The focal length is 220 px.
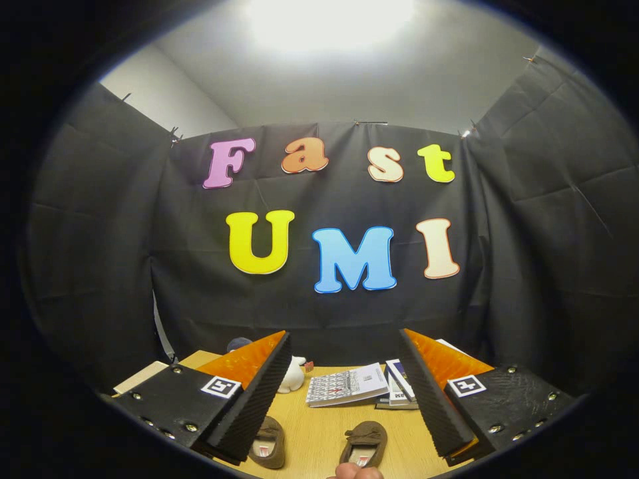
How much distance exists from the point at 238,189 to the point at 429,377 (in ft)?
3.948

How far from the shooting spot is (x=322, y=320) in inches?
34.76

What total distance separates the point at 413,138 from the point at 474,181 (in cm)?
52.1

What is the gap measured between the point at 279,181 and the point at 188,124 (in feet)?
6.952

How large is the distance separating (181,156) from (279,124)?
71.3 cm

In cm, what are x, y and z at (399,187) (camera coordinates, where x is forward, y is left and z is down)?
(107.0, -41.7, -32.3)

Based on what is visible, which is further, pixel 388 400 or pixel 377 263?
pixel 377 263

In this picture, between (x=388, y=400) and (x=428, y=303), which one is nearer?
(x=388, y=400)

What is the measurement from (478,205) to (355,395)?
50.13 inches

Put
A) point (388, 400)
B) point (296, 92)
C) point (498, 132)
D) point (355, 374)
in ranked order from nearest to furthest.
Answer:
point (388, 400) < point (355, 374) < point (498, 132) < point (296, 92)

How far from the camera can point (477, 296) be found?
879 mm

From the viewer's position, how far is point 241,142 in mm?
1193

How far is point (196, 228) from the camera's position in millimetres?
1041

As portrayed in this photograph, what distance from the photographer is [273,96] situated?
2.404 meters

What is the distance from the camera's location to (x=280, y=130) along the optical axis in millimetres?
1214

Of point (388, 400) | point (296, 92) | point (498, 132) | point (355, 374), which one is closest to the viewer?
point (388, 400)

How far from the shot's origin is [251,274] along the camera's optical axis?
3.178ft

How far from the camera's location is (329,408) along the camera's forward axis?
444mm

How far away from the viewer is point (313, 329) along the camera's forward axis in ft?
2.867

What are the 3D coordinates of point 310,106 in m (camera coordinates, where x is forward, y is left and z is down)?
(2.563, 0.197, -2.177)

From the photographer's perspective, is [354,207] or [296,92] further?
[296,92]

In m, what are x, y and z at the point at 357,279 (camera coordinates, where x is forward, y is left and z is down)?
(0.925, -0.162, 0.198)

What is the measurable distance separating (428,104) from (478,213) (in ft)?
7.462
